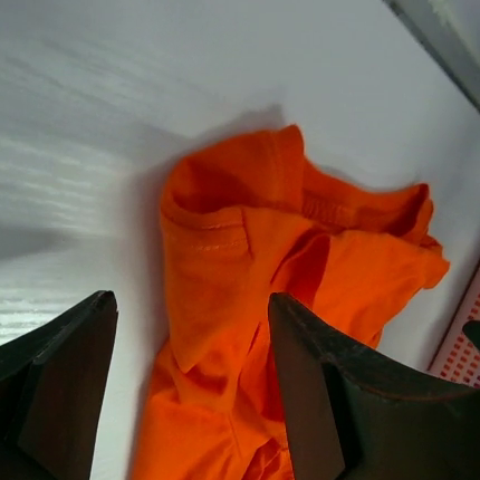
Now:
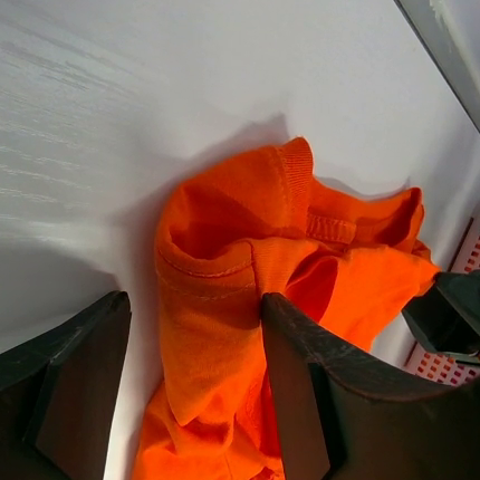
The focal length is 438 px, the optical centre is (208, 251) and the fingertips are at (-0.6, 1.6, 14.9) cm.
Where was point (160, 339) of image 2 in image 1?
[165, 292]
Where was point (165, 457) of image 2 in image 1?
[171, 407]
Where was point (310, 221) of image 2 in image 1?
[310, 204]
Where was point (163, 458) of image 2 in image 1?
[169, 408]
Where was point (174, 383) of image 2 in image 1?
[176, 330]
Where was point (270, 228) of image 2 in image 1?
[264, 200]
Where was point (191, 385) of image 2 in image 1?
[190, 330]
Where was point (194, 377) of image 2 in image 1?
[193, 322]
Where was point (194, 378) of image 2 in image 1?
[193, 323]
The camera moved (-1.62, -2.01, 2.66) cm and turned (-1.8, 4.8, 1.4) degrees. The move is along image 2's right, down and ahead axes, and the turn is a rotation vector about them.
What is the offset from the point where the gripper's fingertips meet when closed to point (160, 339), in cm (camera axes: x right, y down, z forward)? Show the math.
Same point in image 1: (165, 292)
Lens distortion: small
Corrected for the turn = (165, 292) rotated by (1.8, -4.8, -1.4) degrees = (129, 280)
Parallax in y = 280 − 339 = -59 px
Pixels from centre = 280 − 251 = 29 px
Depth = (focal length × move down − pixels from centre × move ahead) ÷ parallax = (438 × (-2.01) − 29 × 2.66) ÷ (-59) = (-880.38 − 77.14) ÷ (-59) = -957.52 ÷ (-59) = 16.2 cm
Right of the camera = (x − centre x) × depth ÷ focal length = (160 − 208) × 16.2 ÷ 438 = -1.8 cm
Down from the camera = (y − centre y) × depth ÷ focal length = (339 − 251) × 16.2 ÷ 438 = 3.3 cm
Offset = (right, down, depth) − fingertips = (-1.8, 3.3, 16.2) − (-0.6, 1.6, 14.9) = (-1.2, 1.7, 1.3) cm
Between the fingers? no
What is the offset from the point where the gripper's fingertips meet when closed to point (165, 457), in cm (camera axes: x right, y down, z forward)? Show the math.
Same point in image 1: (171, 407)
Lens distortion: small
Corrected for the turn = (171, 407) rotated by (1.8, -4.8, -1.4) degrees = (138, 394)
Parallax in y = 394 − 457 = -63 px
Pixels from centre = 394 − 251 = 143 px
Depth = (focal length × move down − pixels from centre × move ahead) ÷ parallax = (438 × (-2.01) − 143 × 2.66) ÷ (-63) = (-880.38 − 380.38) ÷ (-63) = -1260.76 ÷ (-63) = 20.0 cm
Right of the camera = (x − centre x) × depth ÷ focal length = (165 − 208) × 20.0 ÷ 438 = -2.0 cm
Down from the camera = (y − centre y) × depth ÷ focal length = (457 − 251) × 20.0 ÷ 438 = 9.4 cm
Offset = (right, down, depth) − fingertips = (-2.0, 9.4, 20.0) − (-0.6, 1.6, 14.9) = (-1.4, 7.8, 5.1) cm
Between the fingers? no
